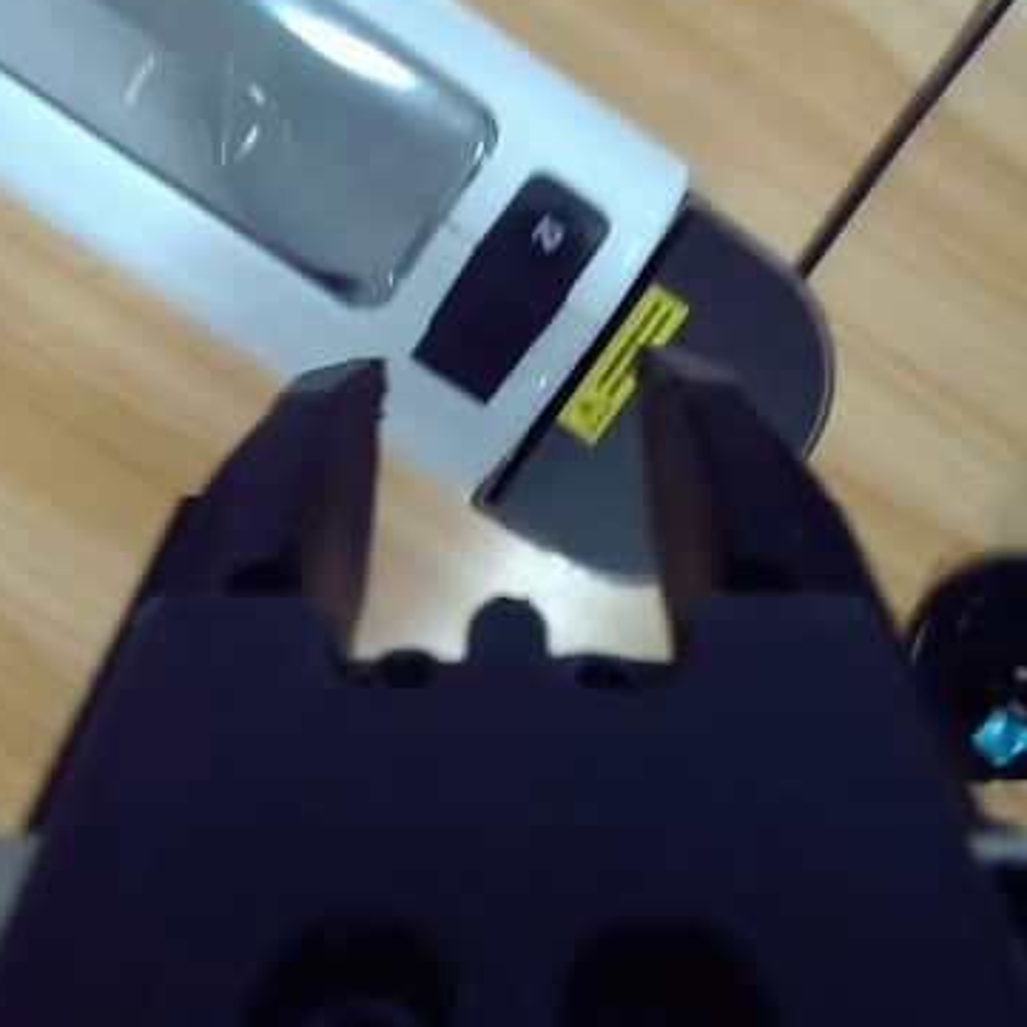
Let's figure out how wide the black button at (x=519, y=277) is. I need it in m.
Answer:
Approximately 0.020 metres.
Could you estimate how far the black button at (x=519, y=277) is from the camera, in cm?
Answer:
Roughly 17.1 centimetres from the viewpoint.
